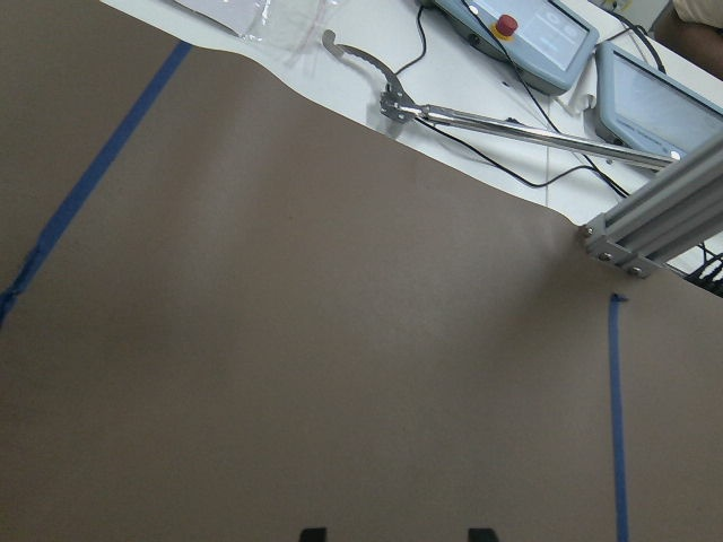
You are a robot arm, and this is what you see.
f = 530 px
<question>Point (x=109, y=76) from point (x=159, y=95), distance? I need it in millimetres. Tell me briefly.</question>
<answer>Roughly 34 millimetres.</answer>
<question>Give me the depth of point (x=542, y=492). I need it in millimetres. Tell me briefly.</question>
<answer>That's 334 millimetres.</answer>
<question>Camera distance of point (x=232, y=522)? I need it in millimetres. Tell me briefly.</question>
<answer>Estimated at 262 millimetres.</answer>
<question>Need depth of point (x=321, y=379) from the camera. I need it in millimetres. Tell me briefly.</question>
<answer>I'd say 314 millimetres.</answer>
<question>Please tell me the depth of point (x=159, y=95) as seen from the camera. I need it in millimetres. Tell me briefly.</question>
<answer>366 millimetres, roughly.</answer>
